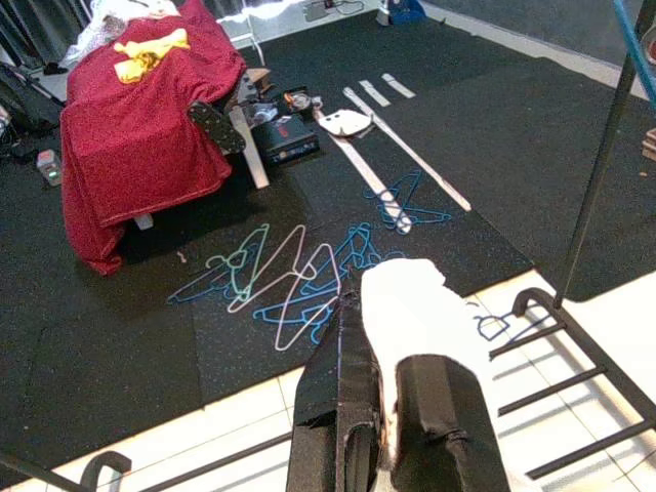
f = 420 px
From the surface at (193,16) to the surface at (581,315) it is 59 inches.
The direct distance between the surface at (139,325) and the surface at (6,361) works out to 14 inches.
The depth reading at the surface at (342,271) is 45 inches.
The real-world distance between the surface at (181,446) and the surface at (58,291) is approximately 27 inches.
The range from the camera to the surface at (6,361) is 43 inches.
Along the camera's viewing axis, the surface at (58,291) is 49 inches out.
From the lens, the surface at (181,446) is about 35 inches away.
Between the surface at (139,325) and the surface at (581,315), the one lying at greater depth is the surface at (139,325).
